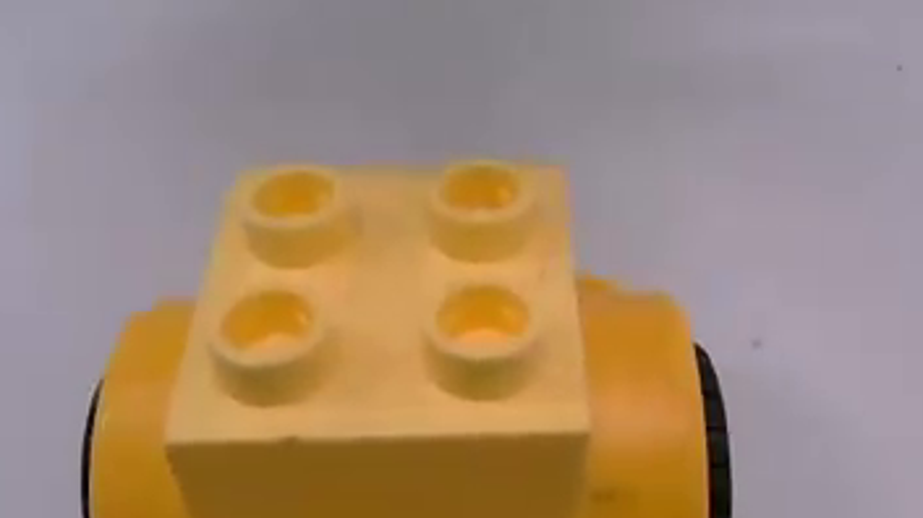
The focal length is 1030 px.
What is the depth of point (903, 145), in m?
0.166
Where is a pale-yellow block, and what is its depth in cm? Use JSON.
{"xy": [377, 417], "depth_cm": 8.0}
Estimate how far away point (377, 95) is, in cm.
18.0
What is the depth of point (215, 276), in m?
0.089
